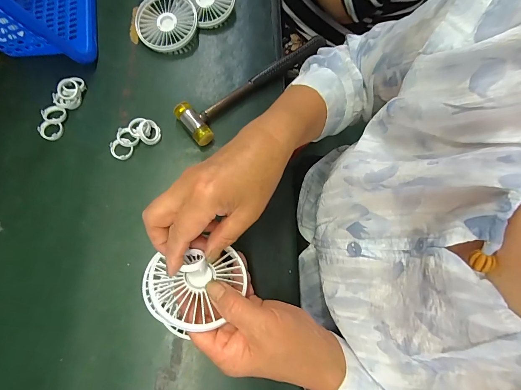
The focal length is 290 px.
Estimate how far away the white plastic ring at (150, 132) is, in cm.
37.1
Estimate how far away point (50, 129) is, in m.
0.37
